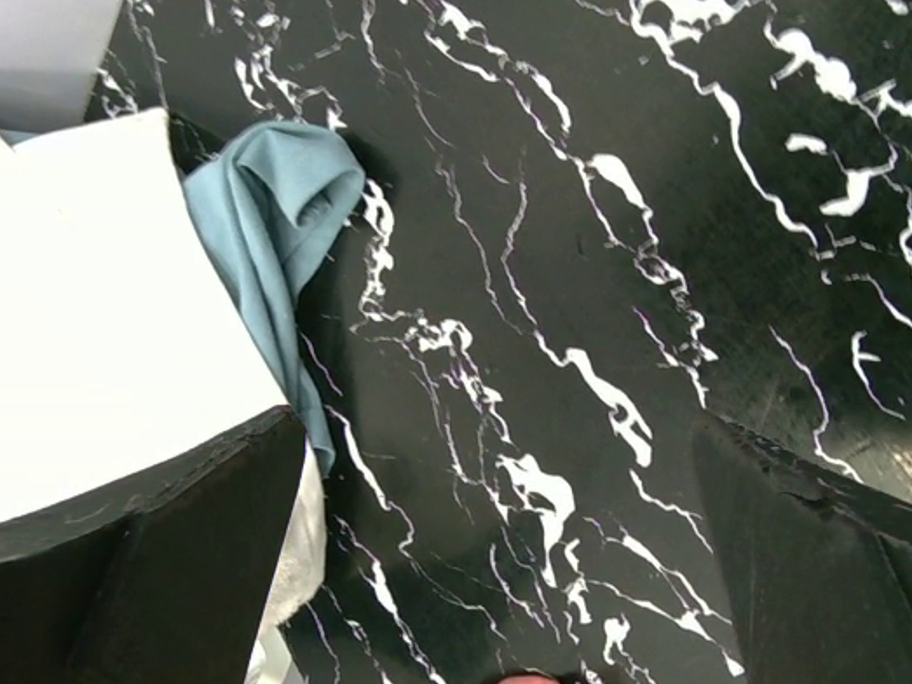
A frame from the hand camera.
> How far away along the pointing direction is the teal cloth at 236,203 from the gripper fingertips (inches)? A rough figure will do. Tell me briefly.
7 in along the approach axis.
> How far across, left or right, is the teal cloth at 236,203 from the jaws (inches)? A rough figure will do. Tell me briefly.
Approximately 5 in to the left.
